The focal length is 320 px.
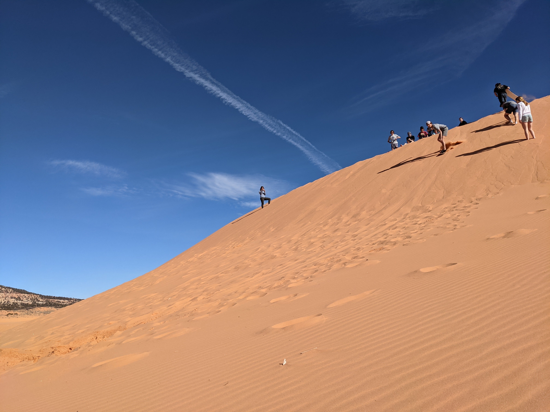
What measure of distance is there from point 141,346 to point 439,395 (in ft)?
14.0

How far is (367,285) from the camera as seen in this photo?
4602 millimetres

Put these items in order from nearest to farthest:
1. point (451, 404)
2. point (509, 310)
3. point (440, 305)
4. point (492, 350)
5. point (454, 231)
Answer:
point (451, 404)
point (492, 350)
point (509, 310)
point (440, 305)
point (454, 231)

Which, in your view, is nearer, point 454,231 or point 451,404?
point 451,404

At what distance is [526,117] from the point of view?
9289mm

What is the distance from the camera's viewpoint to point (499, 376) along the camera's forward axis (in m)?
1.90

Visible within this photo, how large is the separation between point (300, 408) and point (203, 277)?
8.01 m

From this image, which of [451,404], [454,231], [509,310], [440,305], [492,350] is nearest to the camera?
[451,404]

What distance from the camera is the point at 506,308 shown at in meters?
2.72

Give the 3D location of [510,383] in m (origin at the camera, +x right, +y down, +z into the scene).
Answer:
(1.34, 1.01, 1.83)

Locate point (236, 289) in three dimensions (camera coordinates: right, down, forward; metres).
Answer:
(-0.83, 1.82, 6.96)

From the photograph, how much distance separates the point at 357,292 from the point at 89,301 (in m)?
12.5

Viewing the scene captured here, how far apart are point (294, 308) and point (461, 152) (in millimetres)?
9791

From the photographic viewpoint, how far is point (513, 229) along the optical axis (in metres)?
5.16

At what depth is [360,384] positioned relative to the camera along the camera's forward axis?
2227mm

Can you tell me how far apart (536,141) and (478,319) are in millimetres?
9627

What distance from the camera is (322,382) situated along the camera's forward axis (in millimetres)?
2377

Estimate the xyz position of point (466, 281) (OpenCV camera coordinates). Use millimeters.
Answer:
(2160, 860, 3623)

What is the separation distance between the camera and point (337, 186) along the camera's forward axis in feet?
48.6

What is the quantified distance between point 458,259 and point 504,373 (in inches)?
117

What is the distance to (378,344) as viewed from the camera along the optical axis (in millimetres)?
2748

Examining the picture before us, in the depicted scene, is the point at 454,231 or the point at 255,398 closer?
the point at 255,398

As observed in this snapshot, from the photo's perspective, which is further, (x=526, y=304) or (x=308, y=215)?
(x=308, y=215)
